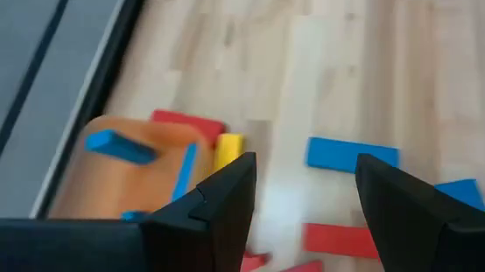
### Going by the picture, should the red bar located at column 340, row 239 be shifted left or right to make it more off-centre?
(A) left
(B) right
B

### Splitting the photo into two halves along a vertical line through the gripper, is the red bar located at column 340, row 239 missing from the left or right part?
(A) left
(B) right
A

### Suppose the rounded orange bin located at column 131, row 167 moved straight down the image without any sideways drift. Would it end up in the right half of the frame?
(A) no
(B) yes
A

